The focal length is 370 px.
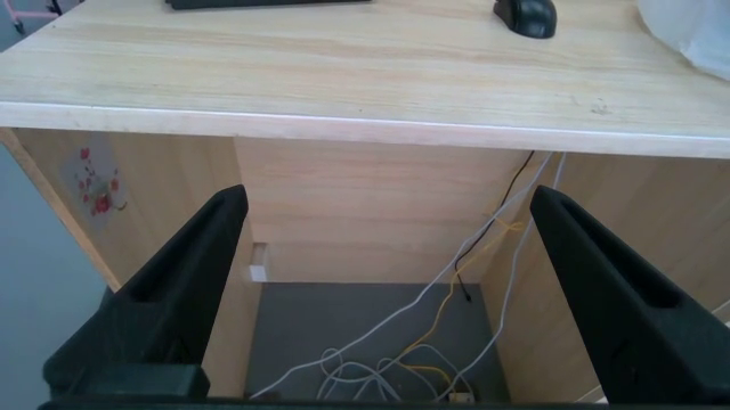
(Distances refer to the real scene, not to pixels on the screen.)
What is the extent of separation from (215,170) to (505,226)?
0.768 metres

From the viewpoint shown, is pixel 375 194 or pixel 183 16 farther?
pixel 375 194

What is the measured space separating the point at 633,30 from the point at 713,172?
254 millimetres

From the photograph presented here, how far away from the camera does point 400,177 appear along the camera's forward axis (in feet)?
3.019

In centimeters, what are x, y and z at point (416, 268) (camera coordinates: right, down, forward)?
(16.4, 16.4, 120.5)

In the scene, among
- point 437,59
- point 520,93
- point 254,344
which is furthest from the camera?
point 254,344

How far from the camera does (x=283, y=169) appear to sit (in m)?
0.885

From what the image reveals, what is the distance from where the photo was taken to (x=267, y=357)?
1.075m

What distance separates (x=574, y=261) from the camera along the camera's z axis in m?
0.111

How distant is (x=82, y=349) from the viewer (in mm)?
70

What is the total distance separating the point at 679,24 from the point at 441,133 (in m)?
0.318

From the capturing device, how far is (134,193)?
1.446 ft

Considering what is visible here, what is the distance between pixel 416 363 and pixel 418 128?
97.5 cm

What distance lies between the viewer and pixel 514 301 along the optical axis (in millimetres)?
1039

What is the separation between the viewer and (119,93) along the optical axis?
0.840 feet

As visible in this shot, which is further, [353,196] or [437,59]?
[353,196]

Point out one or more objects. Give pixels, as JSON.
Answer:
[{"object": "black mouse", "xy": [525, 14]}]

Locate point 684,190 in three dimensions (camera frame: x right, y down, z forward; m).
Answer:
(0.484, -0.042, 0.567)
